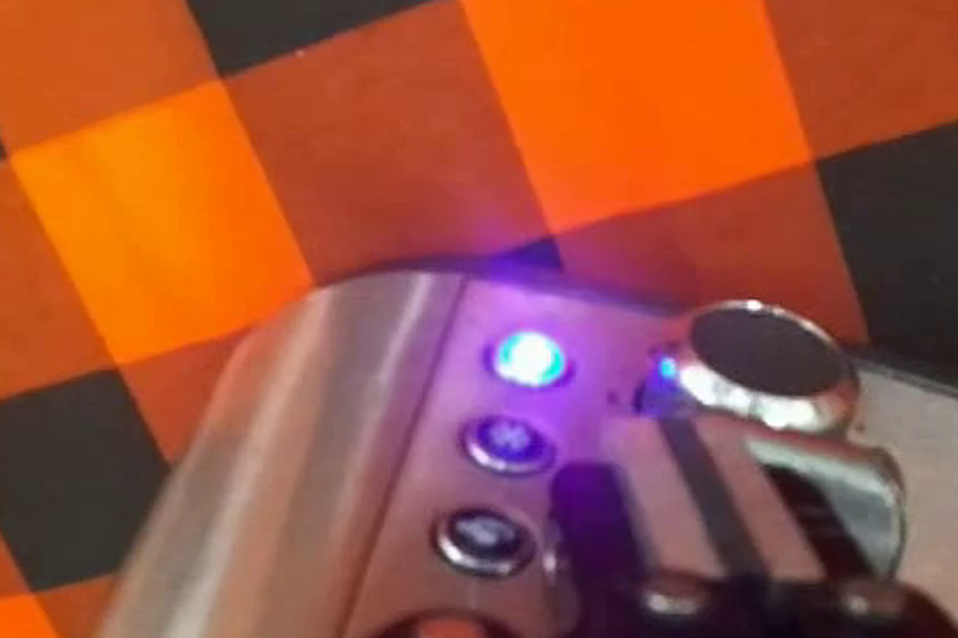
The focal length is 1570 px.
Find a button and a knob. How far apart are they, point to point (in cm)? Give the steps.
Button: pixel (479, 532), depth ≈ 17.8 cm
Knob: pixel (755, 367), depth ≈ 19.7 cm
Offset in the image plane ≈ 4.0 cm
Depth offset = 19.7 - 17.8 = 1.9 cm
Straight-line distance = sqrt(offset in the image plane^2 + depth offset^2) = sqrt(4.0^2 + 1.9^2) = 4.4 cm
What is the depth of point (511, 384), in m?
0.205
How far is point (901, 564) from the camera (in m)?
0.186
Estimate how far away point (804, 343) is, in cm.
20.2
